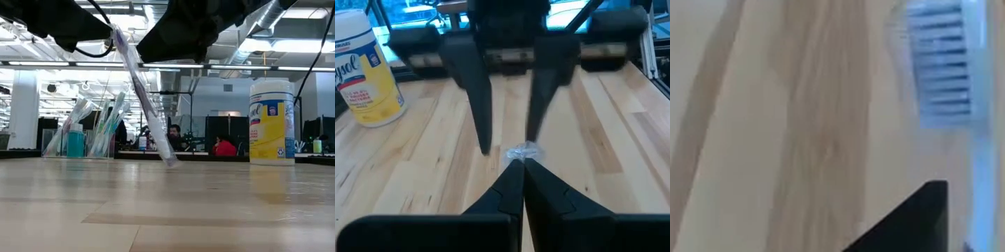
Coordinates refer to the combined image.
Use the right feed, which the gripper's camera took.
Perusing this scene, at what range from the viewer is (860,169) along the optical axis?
297 millimetres

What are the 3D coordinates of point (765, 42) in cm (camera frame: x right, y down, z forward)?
(-4.4, -5.4, 36.6)

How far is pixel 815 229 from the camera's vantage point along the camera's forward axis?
0.919 feet

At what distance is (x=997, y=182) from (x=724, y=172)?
0.146m

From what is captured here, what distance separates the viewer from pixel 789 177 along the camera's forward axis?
0.988ft

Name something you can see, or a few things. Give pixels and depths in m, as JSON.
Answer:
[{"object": "toothbrush", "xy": [952, 74], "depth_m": 0.102}]

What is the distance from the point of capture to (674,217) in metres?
0.298

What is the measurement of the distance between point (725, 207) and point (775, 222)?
0.028 m

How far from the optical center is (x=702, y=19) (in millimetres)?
387

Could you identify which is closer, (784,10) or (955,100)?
(955,100)

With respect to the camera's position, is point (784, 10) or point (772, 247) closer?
point (772, 247)

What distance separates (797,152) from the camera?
0.310 meters

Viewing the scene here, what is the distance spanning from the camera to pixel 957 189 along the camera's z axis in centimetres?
28.0

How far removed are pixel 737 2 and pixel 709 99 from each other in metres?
0.085

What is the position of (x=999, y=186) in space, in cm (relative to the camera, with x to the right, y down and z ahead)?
(8.5, 3.2, 27.6)

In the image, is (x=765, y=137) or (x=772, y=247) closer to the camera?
(x=772, y=247)

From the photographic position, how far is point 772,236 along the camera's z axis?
283 mm
